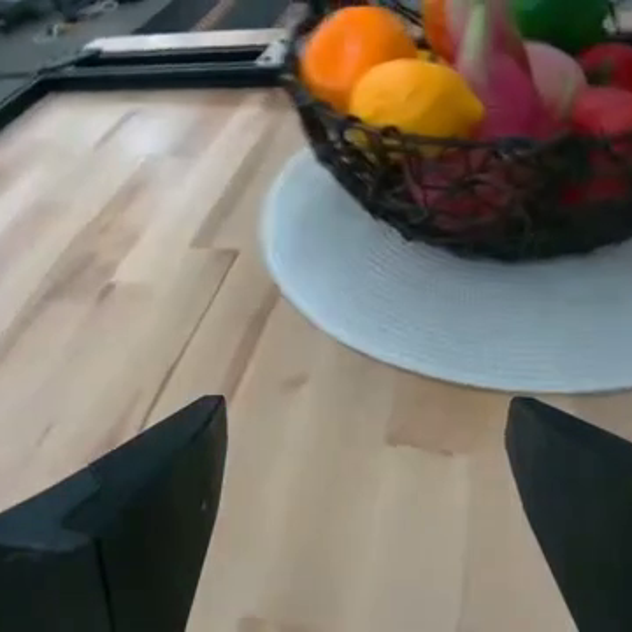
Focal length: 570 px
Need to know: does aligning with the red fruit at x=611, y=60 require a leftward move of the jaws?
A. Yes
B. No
B
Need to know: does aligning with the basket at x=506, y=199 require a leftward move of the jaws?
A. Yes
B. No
B
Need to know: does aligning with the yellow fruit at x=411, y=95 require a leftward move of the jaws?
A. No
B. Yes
A
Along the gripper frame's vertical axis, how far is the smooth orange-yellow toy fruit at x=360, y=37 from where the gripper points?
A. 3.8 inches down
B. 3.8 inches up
B
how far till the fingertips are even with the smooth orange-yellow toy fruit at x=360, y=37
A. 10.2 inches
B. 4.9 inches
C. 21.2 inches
A
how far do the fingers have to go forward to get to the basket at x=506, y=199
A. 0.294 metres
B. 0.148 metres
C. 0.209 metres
C
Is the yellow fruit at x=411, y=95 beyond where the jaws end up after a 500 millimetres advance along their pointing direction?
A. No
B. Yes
A
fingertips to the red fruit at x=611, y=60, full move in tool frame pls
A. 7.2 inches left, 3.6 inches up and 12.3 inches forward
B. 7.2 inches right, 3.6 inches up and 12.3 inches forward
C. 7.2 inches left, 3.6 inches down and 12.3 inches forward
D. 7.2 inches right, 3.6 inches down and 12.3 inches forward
B
